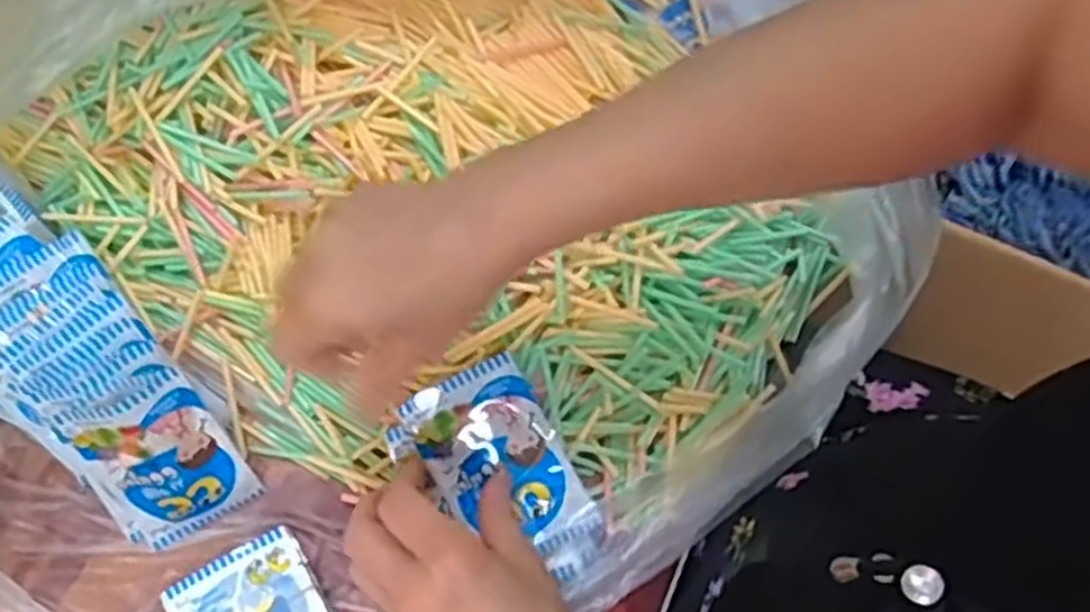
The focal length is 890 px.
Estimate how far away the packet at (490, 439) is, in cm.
46.2
